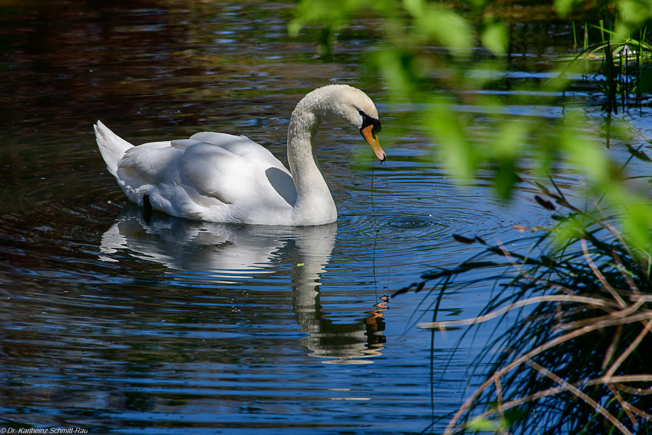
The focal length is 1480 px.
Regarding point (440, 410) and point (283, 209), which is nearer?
point (440, 410)

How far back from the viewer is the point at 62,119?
18.9 m

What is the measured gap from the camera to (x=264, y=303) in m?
9.65

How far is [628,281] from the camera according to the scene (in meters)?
5.42

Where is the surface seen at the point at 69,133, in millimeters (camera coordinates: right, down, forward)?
(-3109, -1015, 17922)

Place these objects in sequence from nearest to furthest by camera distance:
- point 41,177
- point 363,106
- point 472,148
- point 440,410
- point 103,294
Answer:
point 472,148
point 440,410
point 103,294
point 363,106
point 41,177

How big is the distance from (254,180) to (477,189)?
245 cm

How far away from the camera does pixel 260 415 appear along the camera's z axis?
6973mm

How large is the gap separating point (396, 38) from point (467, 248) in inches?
306

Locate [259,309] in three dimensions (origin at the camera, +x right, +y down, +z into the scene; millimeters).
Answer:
(-425, 586, 9461)

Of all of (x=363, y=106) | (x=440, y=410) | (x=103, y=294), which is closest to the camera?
(x=440, y=410)

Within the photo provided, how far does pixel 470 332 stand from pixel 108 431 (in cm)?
273

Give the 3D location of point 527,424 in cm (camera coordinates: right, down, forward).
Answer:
(86, 89, 633)

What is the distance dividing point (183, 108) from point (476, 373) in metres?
12.6

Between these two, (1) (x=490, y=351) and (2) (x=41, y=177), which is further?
(2) (x=41, y=177)

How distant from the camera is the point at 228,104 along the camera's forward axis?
2000cm

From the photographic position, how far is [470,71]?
13.8 feet

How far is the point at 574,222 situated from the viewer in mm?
5453

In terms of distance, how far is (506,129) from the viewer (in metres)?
3.60

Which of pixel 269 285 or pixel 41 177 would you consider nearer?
pixel 269 285

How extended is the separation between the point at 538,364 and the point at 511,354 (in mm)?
802

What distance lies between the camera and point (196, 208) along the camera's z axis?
13172mm

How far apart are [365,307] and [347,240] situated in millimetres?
2662
